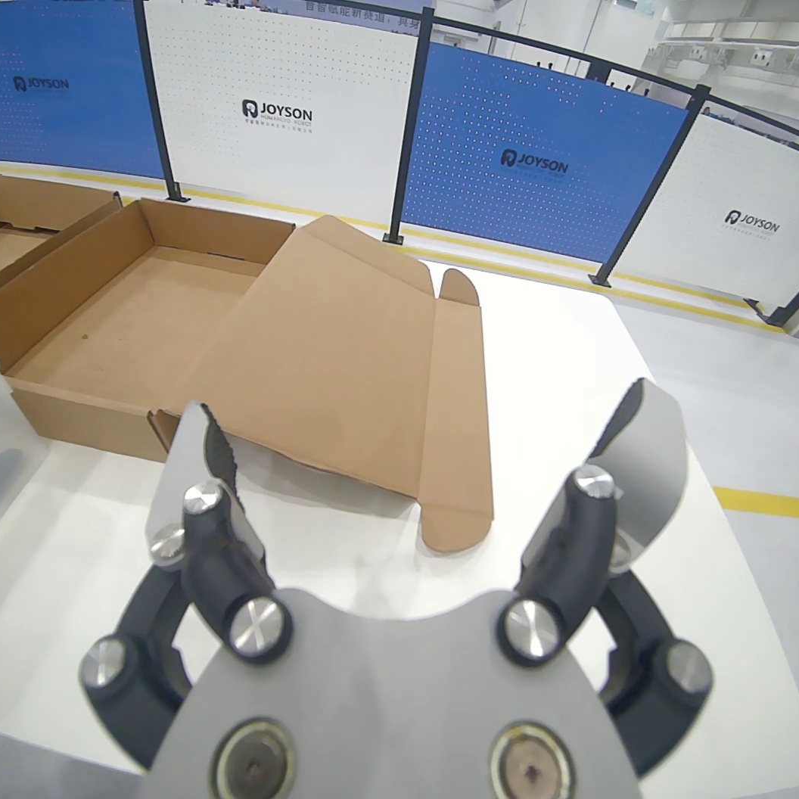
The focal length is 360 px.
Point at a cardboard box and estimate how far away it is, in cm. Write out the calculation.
Pixel: (329, 356)
Endpoints: (18, 277), (487, 413)
Size in the image = √((487 − 18)² + (413 − 277)²) = 488 px
Actual size ≈ 48.3 cm
Depth = focal length × actual size ÷ size in the image = 360 × 48.3 ÷ 488 = 35.6 cm
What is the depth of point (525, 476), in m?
0.33
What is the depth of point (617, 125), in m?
1.88
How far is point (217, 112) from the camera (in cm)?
203.5
